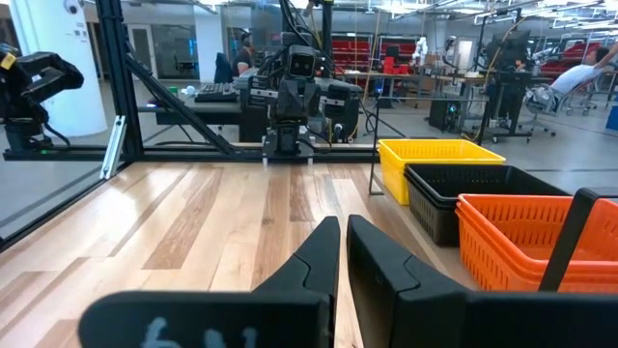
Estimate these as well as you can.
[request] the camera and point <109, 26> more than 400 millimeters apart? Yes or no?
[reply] Yes
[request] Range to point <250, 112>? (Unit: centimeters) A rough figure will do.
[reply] 117 centimeters
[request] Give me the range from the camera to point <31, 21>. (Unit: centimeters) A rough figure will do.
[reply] 245 centimeters
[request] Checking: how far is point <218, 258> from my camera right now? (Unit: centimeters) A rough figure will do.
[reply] 42 centimeters
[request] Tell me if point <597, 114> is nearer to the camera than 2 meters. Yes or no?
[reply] No
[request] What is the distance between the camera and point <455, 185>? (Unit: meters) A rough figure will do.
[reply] 0.45 meters
